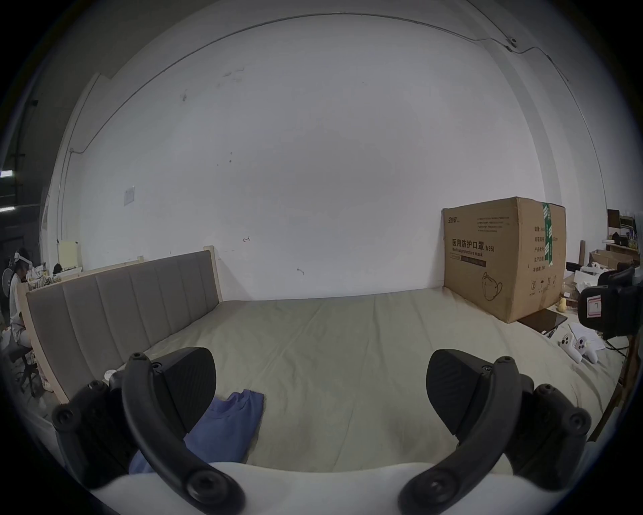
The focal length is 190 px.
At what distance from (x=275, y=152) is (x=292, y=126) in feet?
0.666

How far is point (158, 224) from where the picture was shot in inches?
46.13

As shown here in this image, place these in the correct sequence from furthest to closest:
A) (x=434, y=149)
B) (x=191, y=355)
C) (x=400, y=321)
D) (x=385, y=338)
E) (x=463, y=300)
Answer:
(x=434, y=149), (x=463, y=300), (x=400, y=321), (x=385, y=338), (x=191, y=355)

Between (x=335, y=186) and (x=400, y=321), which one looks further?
(x=335, y=186)

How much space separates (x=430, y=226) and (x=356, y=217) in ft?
1.522

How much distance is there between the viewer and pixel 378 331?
2.164 feet

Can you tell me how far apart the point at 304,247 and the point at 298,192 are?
328 mm

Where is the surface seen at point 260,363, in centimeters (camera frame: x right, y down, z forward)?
(-18.7, 32.4, 50.9)

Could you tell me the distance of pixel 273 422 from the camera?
29.3 cm

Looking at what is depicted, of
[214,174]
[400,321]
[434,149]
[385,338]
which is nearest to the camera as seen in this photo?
[385,338]

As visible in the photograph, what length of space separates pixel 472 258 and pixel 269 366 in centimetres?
100.2

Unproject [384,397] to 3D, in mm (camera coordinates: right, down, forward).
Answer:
(144, 317, 345)

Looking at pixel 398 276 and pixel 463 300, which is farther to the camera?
pixel 398 276

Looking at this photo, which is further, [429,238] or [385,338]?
[429,238]

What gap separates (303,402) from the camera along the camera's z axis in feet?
1.173

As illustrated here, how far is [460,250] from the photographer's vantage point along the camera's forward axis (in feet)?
2.864

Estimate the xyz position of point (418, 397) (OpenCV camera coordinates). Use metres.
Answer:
(0.217, 0.314, 0.318)

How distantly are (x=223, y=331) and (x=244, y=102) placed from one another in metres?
1.466

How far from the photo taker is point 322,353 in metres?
0.556

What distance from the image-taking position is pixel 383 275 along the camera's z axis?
1093 millimetres

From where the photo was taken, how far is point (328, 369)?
472 mm

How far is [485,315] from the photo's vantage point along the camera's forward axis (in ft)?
1.953

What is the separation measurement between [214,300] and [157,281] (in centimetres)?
47.7
